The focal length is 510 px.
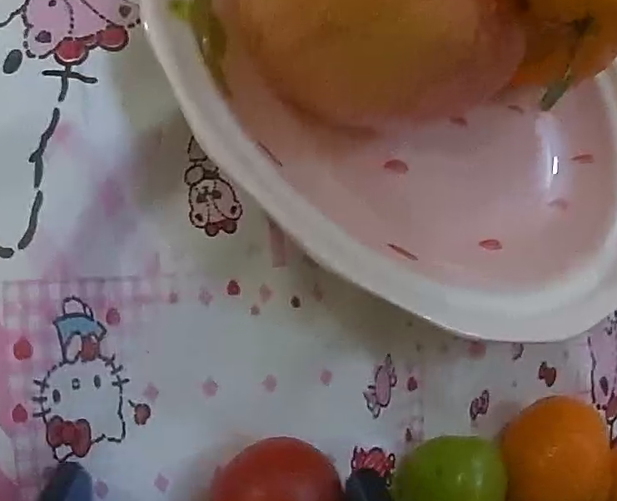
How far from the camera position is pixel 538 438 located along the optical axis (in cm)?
13.5

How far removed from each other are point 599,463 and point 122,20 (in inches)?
7.62

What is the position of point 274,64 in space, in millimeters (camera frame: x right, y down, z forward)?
(-7, -49, 129)

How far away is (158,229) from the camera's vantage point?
12.7 centimetres

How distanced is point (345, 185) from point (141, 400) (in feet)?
0.269

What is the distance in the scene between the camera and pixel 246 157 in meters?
0.119

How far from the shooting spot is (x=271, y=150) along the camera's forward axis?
0.135 meters

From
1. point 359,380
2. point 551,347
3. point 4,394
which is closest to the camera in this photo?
point 4,394

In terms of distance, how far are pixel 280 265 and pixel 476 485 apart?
8.1 centimetres

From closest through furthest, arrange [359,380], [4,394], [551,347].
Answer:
[4,394], [359,380], [551,347]

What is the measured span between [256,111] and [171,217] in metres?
0.038

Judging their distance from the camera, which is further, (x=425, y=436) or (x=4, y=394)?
(x=425, y=436)

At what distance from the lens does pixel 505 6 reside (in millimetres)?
105

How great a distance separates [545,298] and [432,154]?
0.194 ft

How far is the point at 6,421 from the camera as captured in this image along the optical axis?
9.9 cm

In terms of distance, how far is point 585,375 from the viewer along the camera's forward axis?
173 millimetres

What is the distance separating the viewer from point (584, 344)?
176 millimetres

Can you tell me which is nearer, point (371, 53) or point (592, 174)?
point (371, 53)

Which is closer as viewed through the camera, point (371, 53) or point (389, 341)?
point (371, 53)

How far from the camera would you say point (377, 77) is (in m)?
0.113

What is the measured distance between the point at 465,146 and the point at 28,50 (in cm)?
14.3

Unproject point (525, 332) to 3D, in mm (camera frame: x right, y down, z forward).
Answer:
(60, 20, 131)

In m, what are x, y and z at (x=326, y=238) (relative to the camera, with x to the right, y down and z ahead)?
(0.004, -0.003, 0.121)
